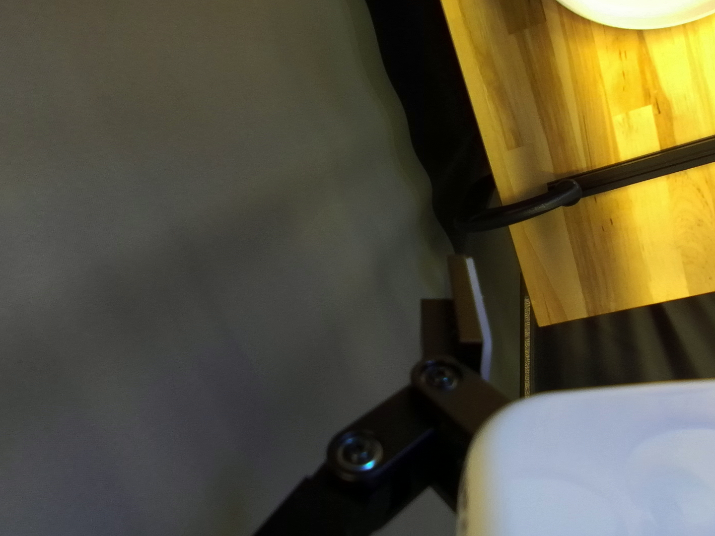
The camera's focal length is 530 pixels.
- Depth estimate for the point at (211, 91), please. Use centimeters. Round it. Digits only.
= 32
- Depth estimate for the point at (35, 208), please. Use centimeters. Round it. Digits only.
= 23
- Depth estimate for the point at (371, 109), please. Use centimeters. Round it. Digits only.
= 46
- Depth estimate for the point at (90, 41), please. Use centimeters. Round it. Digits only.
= 27
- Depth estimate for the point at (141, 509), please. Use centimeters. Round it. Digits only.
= 24
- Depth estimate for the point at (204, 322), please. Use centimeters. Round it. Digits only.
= 28
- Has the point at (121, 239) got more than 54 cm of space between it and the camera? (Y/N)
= N
